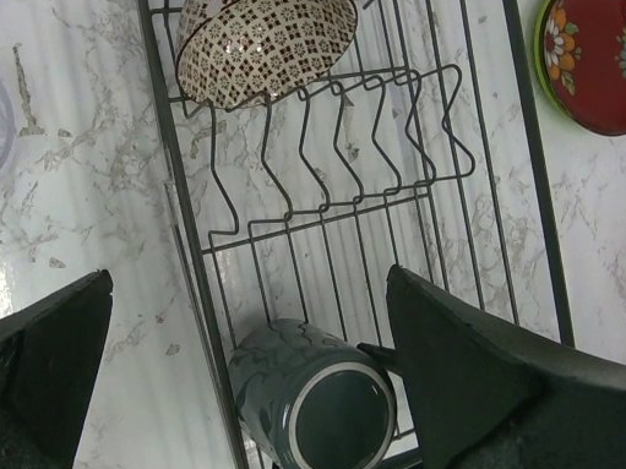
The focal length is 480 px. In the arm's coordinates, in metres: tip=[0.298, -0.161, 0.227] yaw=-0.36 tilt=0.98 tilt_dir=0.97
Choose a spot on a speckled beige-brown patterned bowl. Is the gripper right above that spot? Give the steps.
Speckled beige-brown patterned bowl: at (268, 22)
Spot straight below the gripper: (153, 261)
Gap right in the image ≈ 0.047 m
Gap up in the image ≈ 0.134 m
Image right, in the arm's axes = (cos(yaw), sin(yaw)) = (cos(-0.36), sin(-0.36)) = (0.936, -0.352)
Image up, in the arm's axes = (-sin(yaw), cos(yaw)) = (0.352, 0.936)
Move = gap right × image right + gap up × image up = 0.047 × (0.936, -0.352) + 0.134 × (0.352, 0.936) = (0.091, 0.109) m
Target = tip + move = (0.298, -0.161) + (0.091, 0.109) = (0.389, -0.052) m
Length of the move = √(0.091² + 0.109²) = 0.142 m
Lined up (within 0.02 m)? 0.142 ≥ 0.02, so no
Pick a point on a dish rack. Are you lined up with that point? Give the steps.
Dish rack: at (370, 170)
Spot straight below the gripper: (153, 261)
Gap right in the image ≈ 0.184 m
Gap up in the image ≈ 0.076 m
Image right, in the arm's axes = (cos(yaw), sin(yaw)) = (cos(-0.36), sin(-0.36)) = (0.936, -0.352)
Image up, in the arm's axes = (-sin(yaw), cos(yaw)) = (0.352, 0.936)
Move = gap right × image right + gap up × image up = 0.184 × (0.936, -0.352) + 0.076 × (0.352, 0.936) = (0.199, 0.006) m
Target = tip + move = (0.298, -0.161) + (0.199, 0.006) = (0.497, -0.155) m
Length of the move = √(0.199² + 0.006²) = 0.199 m
Lined up (within 0.02 m)? 0.199 ≥ 0.02, so no
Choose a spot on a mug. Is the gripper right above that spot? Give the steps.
Mug: at (315, 402)
Spot straight below the gripper: (153, 261)
Gap right in the image ≈ 0.076 m
Gap up in the image ≈ -0.078 m
Image right, in the arm's axes = (cos(yaw), sin(yaw)) = (cos(-0.36), sin(-0.36)) = (0.936, -0.352)
Image up, in the arm's axes = (-sin(yaw), cos(yaw)) = (0.352, 0.936)
Move = gap right × image right + gap up × image up = 0.076 × (0.936, -0.352) + (-0.078) × (0.352, 0.936) = (0.044, -0.100) m
Target = tip + move = (0.298, -0.161) + (0.044, -0.100) = (0.342, -0.261) m
Length of the move = √(0.044² + (-0.100)²) = 0.109 m
Lined up (within 0.02 m)? 0.109 ≥ 0.02, so no
